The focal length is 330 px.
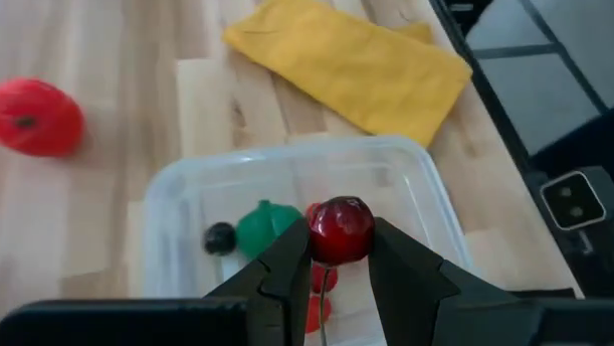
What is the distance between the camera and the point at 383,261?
8.5 centimetres

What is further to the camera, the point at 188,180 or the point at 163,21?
the point at 163,21

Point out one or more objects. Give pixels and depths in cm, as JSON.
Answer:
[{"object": "open tupperware", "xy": [413, 166], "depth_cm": 21.4}, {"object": "dark red round fruit", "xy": [341, 230], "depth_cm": 9.2}]

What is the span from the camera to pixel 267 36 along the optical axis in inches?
13.27

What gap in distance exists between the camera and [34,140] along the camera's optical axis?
235 millimetres

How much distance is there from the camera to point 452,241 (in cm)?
18.8

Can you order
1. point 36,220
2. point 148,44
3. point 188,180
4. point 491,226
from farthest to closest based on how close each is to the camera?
point 148,44
point 491,226
point 36,220
point 188,180

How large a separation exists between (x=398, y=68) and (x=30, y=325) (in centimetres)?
35.4

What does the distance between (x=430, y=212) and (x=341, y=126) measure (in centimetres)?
13.8

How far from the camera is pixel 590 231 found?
266 mm

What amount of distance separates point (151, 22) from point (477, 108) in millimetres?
358

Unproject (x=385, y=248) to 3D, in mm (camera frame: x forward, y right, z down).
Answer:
(84, 20, 20)

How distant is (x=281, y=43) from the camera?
335mm

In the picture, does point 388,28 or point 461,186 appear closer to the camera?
point 461,186

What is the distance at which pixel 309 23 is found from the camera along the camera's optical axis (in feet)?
1.162

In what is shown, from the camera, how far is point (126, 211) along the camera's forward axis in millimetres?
253

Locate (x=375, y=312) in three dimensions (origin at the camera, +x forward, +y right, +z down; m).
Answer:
(0.244, 0.052, 0.106)

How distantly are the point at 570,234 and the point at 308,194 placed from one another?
0.240 meters
